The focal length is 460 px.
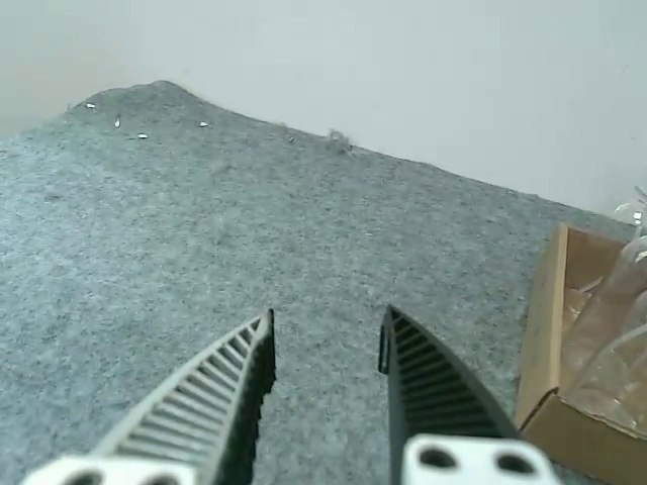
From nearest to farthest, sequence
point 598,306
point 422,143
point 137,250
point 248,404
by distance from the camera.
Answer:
point 248,404 → point 598,306 → point 137,250 → point 422,143

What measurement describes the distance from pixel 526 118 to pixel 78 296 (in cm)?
41.9

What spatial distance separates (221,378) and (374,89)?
0.44 metres

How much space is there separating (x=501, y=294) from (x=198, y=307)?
0.23 m

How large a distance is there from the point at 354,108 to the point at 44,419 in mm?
409

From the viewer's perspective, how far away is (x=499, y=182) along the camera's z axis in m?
0.49

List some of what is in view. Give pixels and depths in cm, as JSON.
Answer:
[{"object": "box", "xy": [541, 323], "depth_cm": 28.9}]

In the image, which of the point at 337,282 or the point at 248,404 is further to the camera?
the point at 337,282

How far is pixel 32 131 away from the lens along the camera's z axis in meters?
0.51

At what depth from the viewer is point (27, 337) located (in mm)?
296

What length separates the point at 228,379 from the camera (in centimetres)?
10.0

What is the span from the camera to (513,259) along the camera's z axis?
38.9 cm

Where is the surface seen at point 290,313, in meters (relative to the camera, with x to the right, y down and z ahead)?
(-0.022, 0.049, 0.321)

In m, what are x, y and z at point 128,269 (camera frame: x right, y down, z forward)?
(-0.147, 0.018, 0.348)

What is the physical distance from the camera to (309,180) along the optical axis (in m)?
0.46

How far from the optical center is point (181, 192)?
1.413ft

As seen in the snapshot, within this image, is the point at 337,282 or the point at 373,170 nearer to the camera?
the point at 337,282

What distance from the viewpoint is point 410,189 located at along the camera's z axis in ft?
1.50
